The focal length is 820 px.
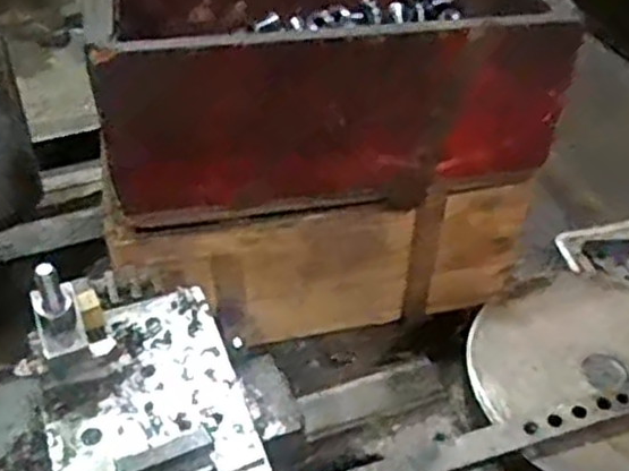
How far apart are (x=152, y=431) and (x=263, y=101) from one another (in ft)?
0.779

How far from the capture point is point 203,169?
602 mm

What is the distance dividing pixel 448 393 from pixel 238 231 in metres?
0.205

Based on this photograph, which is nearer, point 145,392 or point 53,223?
point 145,392

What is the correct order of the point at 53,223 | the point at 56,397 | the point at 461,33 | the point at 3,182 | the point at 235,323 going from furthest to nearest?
the point at 53,223
the point at 235,323
the point at 3,182
the point at 461,33
the point at 56,397

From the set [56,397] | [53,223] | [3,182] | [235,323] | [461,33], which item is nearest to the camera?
[56,397]

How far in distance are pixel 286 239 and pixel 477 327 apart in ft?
0.563

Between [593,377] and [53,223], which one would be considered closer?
[593,377]

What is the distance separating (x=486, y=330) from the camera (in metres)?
0.598

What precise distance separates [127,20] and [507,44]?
1.159 ft

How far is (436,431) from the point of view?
581 mm

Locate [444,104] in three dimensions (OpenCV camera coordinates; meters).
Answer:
(0.096, -0.096, 0.594)

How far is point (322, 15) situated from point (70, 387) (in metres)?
0.435

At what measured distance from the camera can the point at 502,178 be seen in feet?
2.188

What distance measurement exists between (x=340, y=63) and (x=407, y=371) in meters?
0.221

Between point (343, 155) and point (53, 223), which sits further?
point (53, 223)

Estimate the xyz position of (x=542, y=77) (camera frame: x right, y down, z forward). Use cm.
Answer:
(16.9, -11.7, 60.0)

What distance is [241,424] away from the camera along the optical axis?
0.476 metres

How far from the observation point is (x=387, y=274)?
717 mm

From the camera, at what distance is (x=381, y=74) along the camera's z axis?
56.2cm

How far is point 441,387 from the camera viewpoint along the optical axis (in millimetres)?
589

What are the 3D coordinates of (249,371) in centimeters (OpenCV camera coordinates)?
(-4.5, 9.4, 57.0)

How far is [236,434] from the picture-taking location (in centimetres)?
47.2
